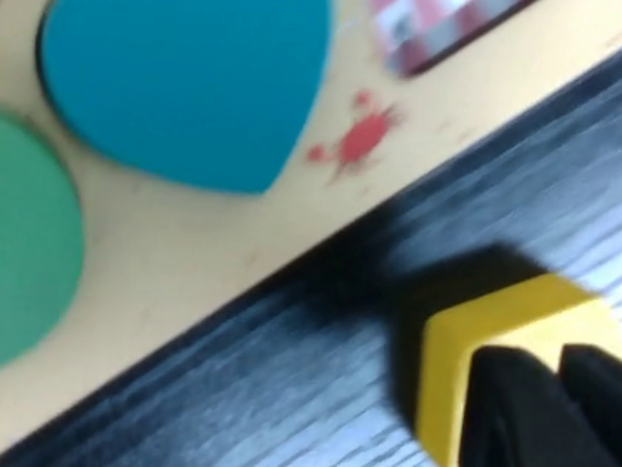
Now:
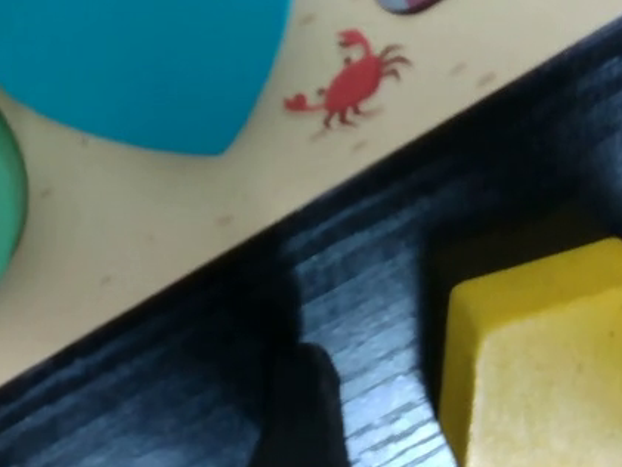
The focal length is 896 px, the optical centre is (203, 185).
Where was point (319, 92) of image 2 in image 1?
[335, 144]
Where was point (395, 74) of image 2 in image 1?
[393, 130]
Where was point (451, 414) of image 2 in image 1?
[434, 428]
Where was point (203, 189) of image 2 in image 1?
[238, 228]
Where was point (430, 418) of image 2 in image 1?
[409, 438]
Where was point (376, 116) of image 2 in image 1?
[378, 164]
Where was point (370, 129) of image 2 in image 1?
[373, 176]
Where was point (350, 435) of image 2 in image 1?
[344, 457]
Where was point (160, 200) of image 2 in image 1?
[201, 238]
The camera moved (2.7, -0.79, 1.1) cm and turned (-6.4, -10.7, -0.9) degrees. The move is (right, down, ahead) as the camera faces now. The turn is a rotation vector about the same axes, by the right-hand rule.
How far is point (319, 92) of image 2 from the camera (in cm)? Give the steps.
Same point in image 1: (335, 144)
Lens distortion: small
Without the rotation = (335, 144) rotated by (6.4, 10.7, 0.9) degrees = (517, 42)
Shift in x = 517 - 319 = 198 px
Pixels from centre = 517 - 203 = 314 px
Depth = (focal length * move right - pixels from centre * move ahead) / shift = (896 * 2.7 - 314 * 1.1) / 198 = (2419.2 - 345.4) / 198 = 2073.8 / 198 = 10.5 cm
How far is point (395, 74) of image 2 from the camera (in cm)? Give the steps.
Same point in image 1: (393, 130)
Lens distortion: small
Without the rotation = (393, 130) rotated by (6.4, 10.7, 0.9) degrees = (583, 26)
Shift in x = 583 - 395 = 188 px
Pixels from centre = 583 - 203 = 380 px
Depth = (focal length * move right - pixels from centre * move ahead) / shift = (896 * 2.7 - 380 * 1.1) / 188 = (2419.2 - 418) / 188 = 2001.2 / 188 = 10.6 cm
